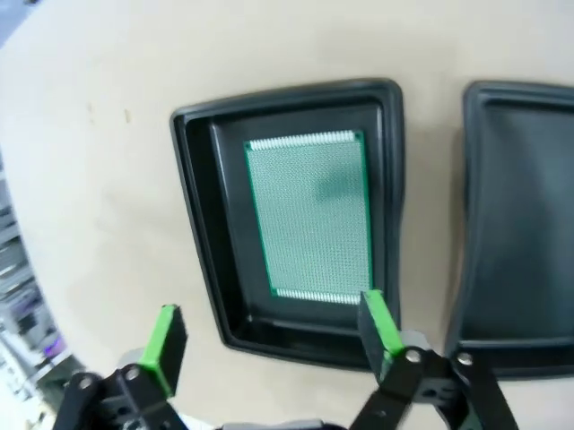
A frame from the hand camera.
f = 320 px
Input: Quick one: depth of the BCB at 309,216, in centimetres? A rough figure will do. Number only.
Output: 21
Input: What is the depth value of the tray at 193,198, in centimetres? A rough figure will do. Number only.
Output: 21
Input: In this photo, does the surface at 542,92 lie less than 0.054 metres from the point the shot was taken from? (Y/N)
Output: N
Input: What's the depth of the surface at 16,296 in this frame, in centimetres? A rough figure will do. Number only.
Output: 149
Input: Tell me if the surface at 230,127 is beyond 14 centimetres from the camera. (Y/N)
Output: Y
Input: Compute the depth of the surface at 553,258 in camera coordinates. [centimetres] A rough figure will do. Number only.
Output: 16
